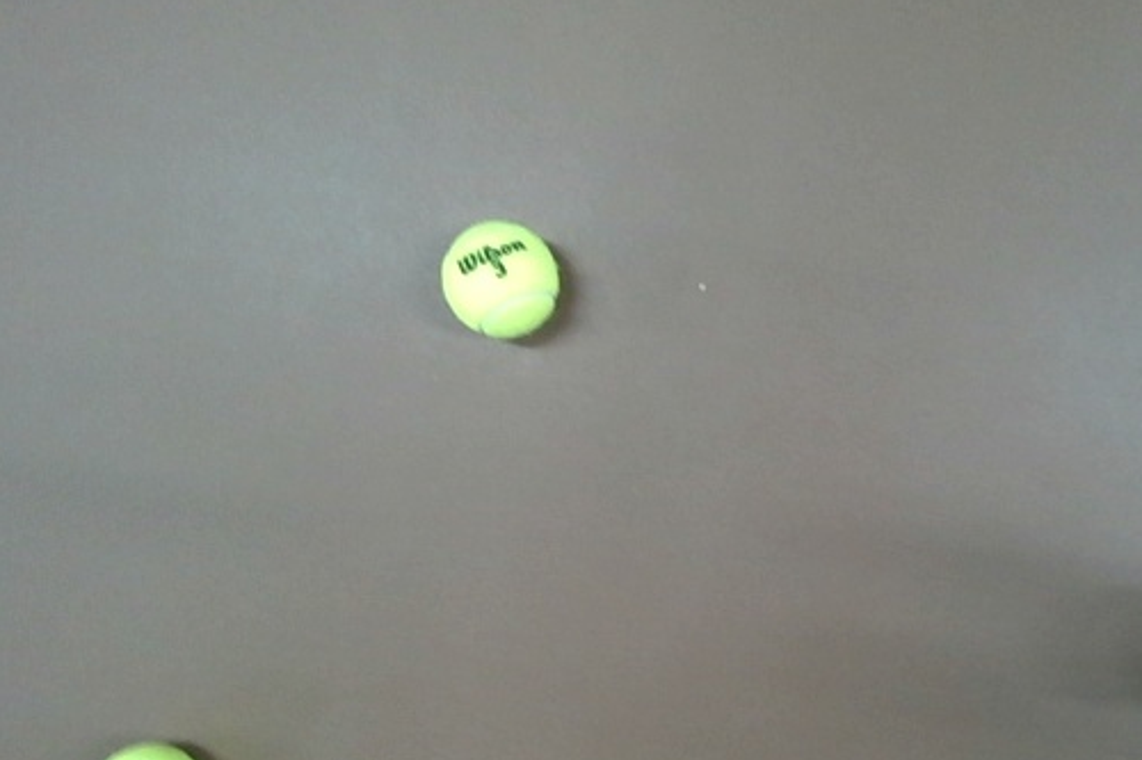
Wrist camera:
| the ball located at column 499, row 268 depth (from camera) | 51.2 centimeters |
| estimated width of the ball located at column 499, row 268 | 7.0 centimeters |
